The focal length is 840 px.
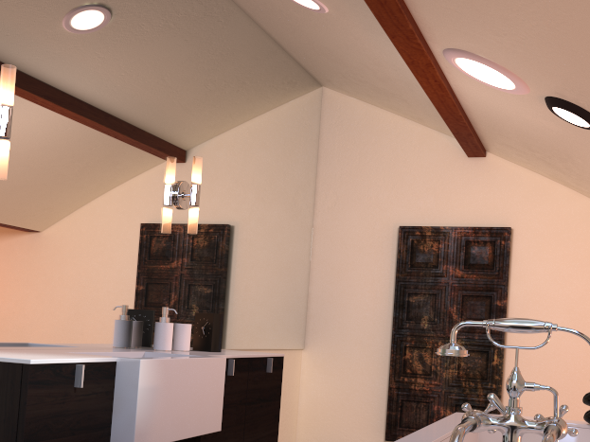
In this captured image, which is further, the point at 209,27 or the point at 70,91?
the point at 209,27

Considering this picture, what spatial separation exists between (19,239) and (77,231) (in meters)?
0.31

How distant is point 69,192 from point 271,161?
1.88 meters

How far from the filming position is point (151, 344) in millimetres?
3364

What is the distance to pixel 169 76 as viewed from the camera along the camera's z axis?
11.5ft

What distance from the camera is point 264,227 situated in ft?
14.8

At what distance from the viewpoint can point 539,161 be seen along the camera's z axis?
14.8ft

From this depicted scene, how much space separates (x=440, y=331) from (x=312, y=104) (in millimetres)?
1592

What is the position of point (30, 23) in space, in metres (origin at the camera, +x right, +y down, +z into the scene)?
(-0.83, -0.62, 2.67)

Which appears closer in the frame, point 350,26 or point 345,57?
point 350,26

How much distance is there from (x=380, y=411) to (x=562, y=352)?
3.60 feet

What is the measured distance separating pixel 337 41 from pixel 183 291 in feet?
4.51

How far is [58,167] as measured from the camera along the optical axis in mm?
2782

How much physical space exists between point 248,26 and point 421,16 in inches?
59.7

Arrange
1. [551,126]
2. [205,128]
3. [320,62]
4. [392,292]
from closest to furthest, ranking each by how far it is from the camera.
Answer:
[551,126] → [205,128] → [320,62] → [392,292]

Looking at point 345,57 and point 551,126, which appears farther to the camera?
point 345,57

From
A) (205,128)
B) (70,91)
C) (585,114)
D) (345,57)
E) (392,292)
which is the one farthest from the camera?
(392,292)

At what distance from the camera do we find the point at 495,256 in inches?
190

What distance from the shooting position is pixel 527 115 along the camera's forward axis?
363 centimetres

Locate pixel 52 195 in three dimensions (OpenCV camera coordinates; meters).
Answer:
(-0.79, -0.08, 2.75)

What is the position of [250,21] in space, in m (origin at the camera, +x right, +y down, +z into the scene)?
(-0.23, -1.00, 4.33)

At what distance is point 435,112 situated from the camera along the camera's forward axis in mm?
4584

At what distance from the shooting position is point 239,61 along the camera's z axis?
420 centimetres
